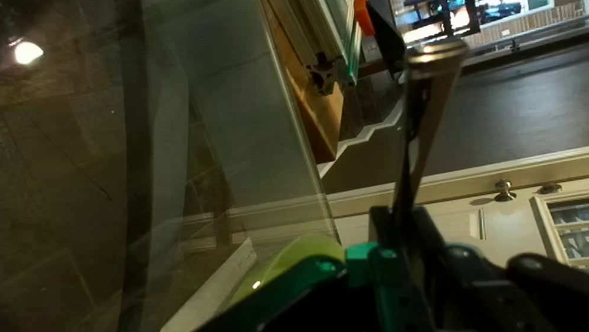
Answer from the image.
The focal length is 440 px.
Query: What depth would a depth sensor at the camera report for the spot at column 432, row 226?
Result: 14.8 cm
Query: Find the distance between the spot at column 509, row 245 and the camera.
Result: 113.1 cm
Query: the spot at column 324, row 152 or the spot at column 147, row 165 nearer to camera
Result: the spot at column 147, row 165
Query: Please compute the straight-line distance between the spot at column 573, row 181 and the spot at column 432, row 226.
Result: 148.1 cm
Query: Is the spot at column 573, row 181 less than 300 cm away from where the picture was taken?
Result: yes
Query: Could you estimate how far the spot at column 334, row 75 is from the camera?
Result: 39.3 cm
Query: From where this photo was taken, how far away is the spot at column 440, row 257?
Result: 12.6 cm
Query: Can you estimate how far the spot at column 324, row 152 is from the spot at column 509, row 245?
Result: 93.1 cm
